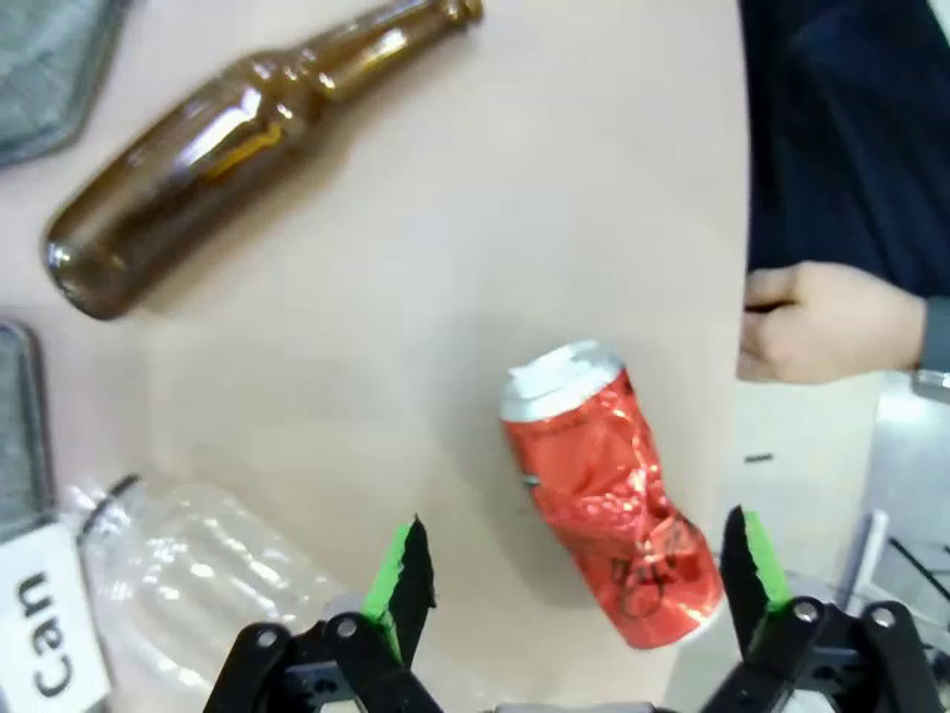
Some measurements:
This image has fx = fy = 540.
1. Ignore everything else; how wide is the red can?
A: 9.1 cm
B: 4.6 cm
B
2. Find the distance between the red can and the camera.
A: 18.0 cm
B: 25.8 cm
A
